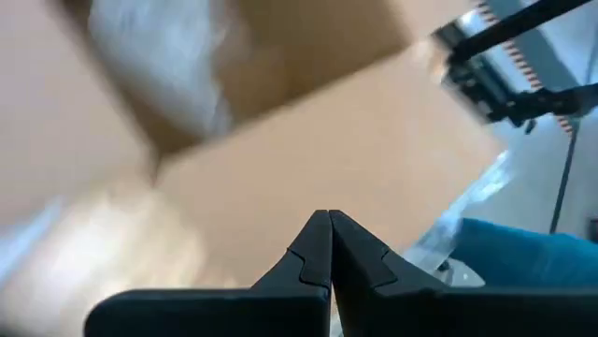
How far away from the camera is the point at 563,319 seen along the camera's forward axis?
0.035 metres

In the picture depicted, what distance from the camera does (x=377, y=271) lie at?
62 mm

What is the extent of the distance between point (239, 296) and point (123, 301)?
0.044 feet

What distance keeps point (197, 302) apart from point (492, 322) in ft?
0.114

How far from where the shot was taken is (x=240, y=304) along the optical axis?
0.035m

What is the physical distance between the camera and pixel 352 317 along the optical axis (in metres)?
0.073

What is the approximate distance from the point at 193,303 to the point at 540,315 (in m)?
0.040

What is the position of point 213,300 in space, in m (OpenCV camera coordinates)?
(-0.010, 0.015, 0.034)

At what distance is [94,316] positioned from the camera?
36 millimetres

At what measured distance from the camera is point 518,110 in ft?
2.570

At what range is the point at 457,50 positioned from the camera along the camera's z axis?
2.468 ft

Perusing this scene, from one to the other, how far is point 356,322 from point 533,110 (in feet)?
2.996

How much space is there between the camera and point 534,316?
3.5 centimetres

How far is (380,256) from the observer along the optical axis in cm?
6.9

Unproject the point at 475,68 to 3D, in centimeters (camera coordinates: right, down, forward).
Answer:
(44.8, -26.4, 77.3)

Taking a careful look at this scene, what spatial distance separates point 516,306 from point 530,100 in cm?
91.9

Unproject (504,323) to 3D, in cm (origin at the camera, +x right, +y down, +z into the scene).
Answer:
(2.4, 1.8, 3.5)
